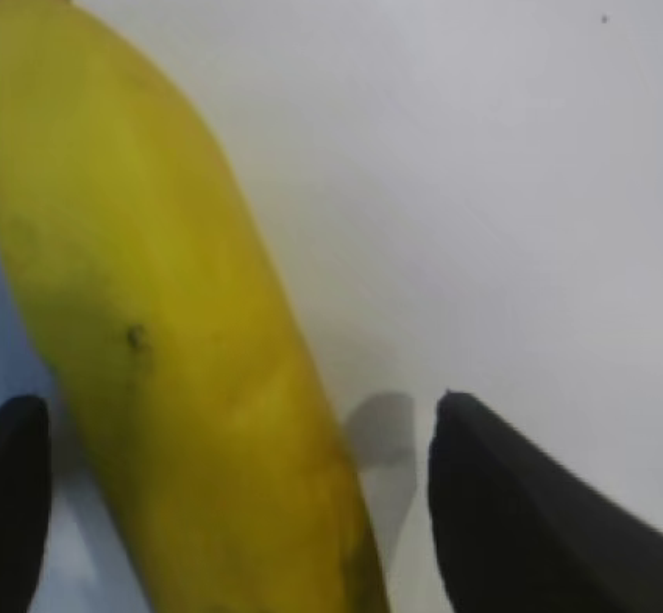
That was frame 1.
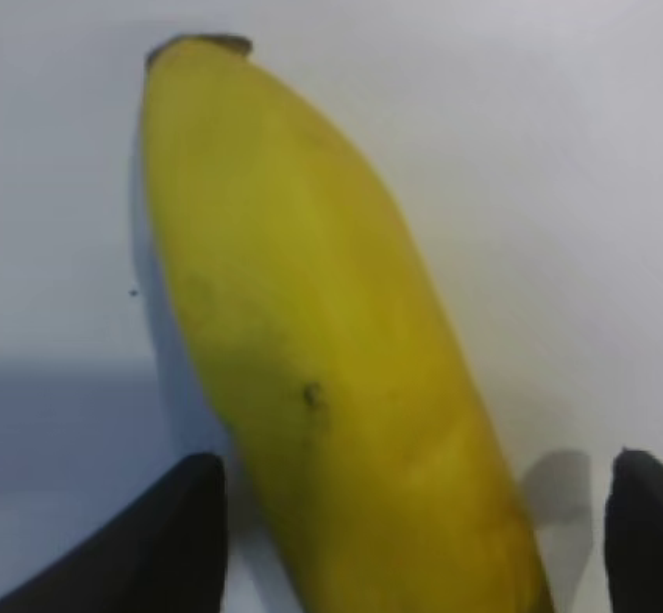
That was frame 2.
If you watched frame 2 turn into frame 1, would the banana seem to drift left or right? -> left
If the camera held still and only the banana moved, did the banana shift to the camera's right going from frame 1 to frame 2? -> yes
